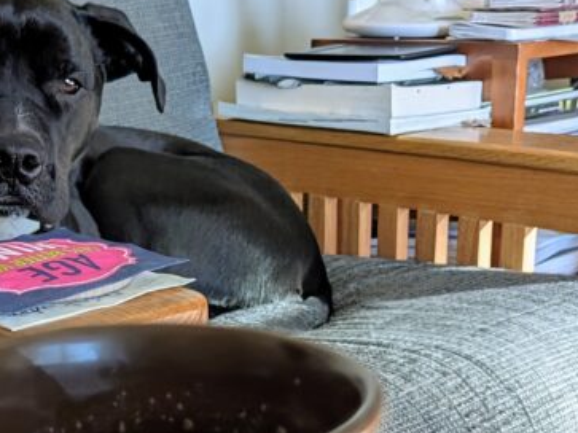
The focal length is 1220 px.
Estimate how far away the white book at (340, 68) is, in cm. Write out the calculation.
Endpoints: (242, 72), (463, 66)
Real span ≈ 27.7 cm
Span in the image = √((463 - 242)² + (72 - 66)²) = 221 px
Depth = focal length × real span / span in the image = 1220 × 27.7 / 221 = 152.9 cm
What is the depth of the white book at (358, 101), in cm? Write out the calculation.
Endpoints: (235, 97), (482, 101)
Real span ≈ 30.6 cm
Span in the image = √((482 - 235)² + (101 - 97)²) = 247 px
Depth = focal length × real span / span in the image = 1220 × 30.6 / 247 = 151.1 cm
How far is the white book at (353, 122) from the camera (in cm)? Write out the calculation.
Endpoints: (217, 119), (490, 119)
Real span ≈ 34.1 cm
Span in the image = 490 - 217 = 273 px
Depth = focal length × real span / span in the image = 1220 × 34.1 / 273 = 152.4 cm
